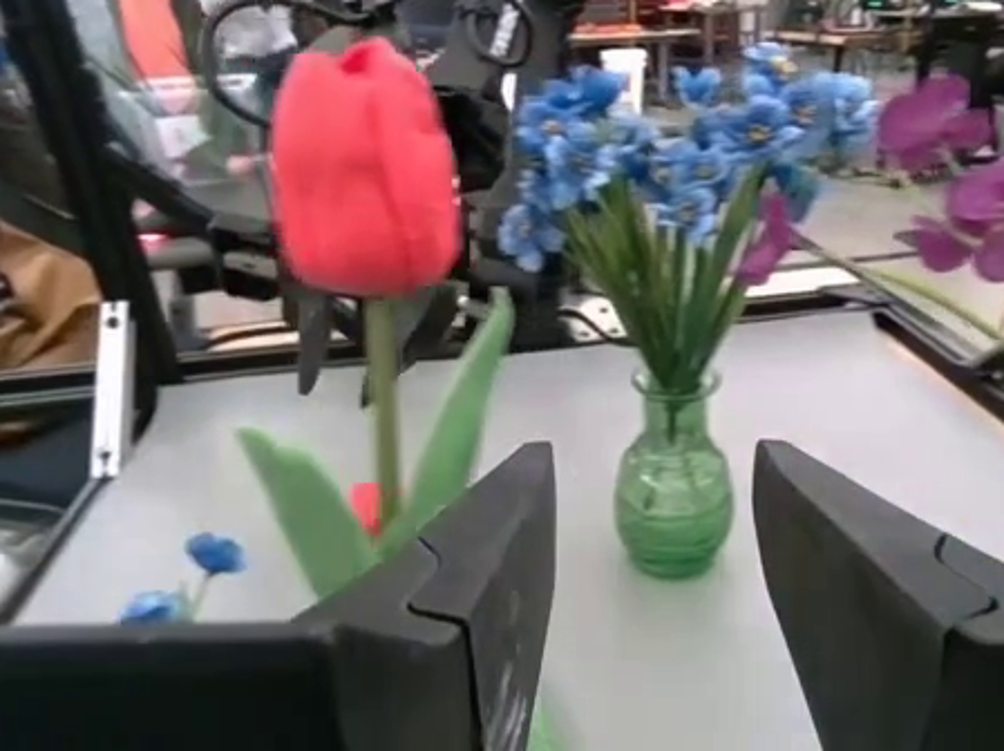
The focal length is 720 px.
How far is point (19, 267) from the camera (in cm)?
125.0
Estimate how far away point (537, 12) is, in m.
0.62
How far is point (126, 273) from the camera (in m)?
0.61
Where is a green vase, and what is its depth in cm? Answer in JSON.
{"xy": [674, 474], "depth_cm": 42.5}
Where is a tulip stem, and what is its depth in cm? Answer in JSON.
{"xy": [381, 334], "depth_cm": 14.1}
